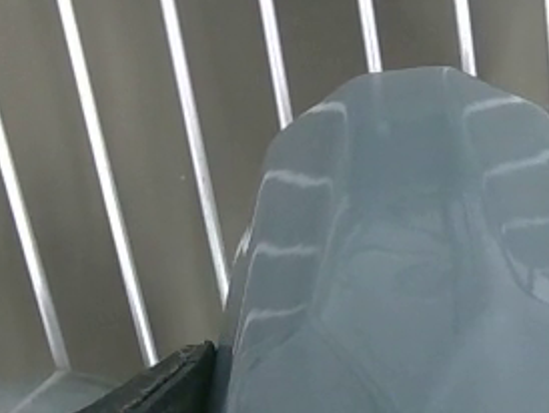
(1) Let me know the depth of the grey-teal mug at pixel (425, 365).
a: 0.332 meters
b: 0.144 meters
c: 0.219 meters
d: 0.095 meters
Solution: d
(2) Tell me the distance from the viewpoint to the point at (227, 379).
a: 0.219 meters
b: 0.064 meters
c: 0.119 meters
Solution: c
(3) What's the straight distance from the silver dish rack at pixel (77, 87) over to the grey-teal mug at pixel (425, 365)?
a: 0.050 meters
b: 0.176 meters
c: 0.093 meters
d: 0.026 meters
Solution: b
(4) distance from the point at (437, 341) to the point at (353, 61)?
a: 0.642 meters
b: 0.073 meters
c: 0.311 meters
d: 0.151 meters
Solution: d
(5) From the viewpoint of this shot, is the point at (437, 341) under 0.2 meters away?
a: No
b: Yes
Solution: b
